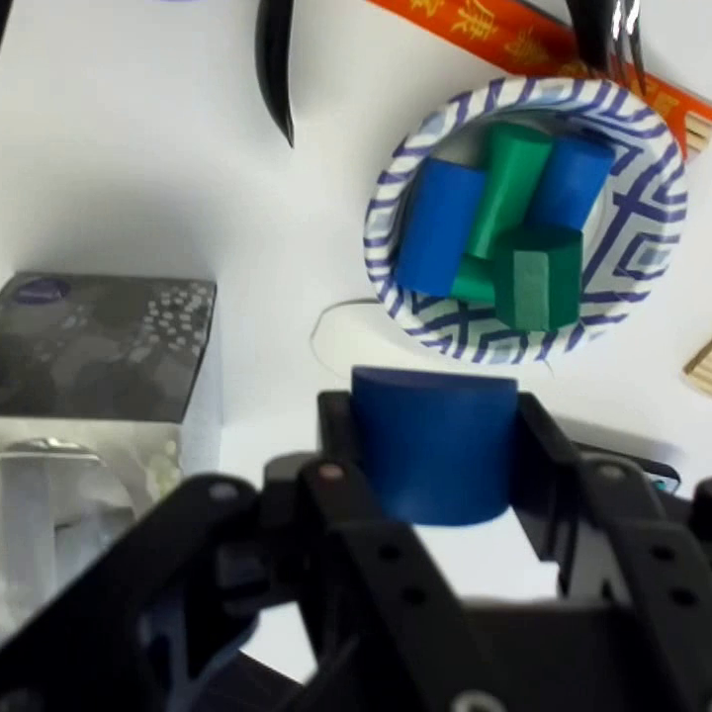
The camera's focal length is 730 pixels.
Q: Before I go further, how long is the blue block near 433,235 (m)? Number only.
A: 0.061
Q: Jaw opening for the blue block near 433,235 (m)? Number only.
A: 0.031
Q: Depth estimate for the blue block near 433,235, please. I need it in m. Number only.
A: 0.341
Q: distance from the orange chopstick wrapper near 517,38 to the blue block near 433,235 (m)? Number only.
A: 0.094
